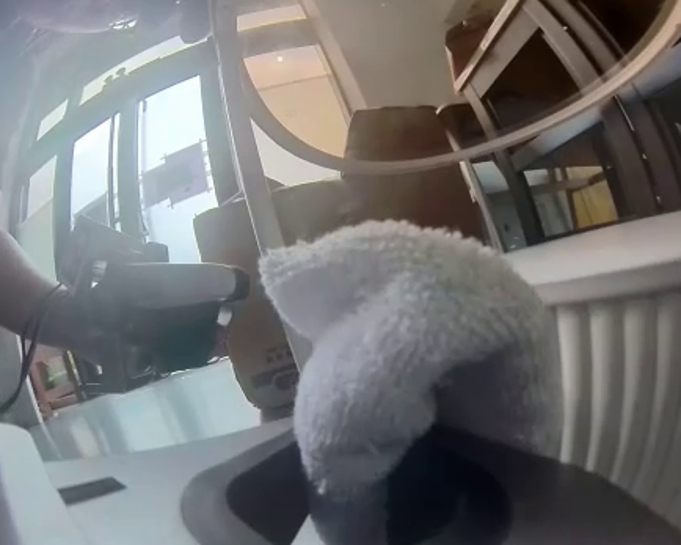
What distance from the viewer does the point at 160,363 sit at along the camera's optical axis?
0.566ft

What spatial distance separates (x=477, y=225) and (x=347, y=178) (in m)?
0.39

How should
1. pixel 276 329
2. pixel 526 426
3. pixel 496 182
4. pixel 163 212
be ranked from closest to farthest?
pixel 526 426
pixel 276 329
pixel 496 182
pixel 163 212

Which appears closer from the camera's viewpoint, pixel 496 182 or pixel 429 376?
pixel 429 376

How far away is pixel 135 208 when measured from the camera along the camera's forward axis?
1444mm

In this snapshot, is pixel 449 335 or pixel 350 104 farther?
pixel 350 104

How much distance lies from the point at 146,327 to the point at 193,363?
54mm

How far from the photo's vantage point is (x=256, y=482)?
5.4 cm

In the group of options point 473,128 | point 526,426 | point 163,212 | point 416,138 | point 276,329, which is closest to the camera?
point 526,426

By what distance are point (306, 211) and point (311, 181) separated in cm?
8.3

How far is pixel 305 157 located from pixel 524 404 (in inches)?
15.69

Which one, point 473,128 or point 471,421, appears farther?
point 473,128

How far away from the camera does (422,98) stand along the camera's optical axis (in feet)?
4.72

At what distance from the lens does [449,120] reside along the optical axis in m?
0.72

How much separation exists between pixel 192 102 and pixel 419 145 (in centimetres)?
208.9

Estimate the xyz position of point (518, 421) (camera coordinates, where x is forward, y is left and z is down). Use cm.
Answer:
(5.8, -6.0, 4.8)

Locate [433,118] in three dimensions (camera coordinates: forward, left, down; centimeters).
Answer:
(65.2, -28.4, -48.3)

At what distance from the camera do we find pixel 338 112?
69.84 inches

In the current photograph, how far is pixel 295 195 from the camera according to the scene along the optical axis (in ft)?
1.82

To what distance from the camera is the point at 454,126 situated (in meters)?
0.72

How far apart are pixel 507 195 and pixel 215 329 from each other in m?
1.61

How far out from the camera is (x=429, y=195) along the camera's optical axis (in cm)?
60.6

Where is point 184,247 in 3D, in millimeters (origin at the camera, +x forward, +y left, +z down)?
(1508, 1097, -197)
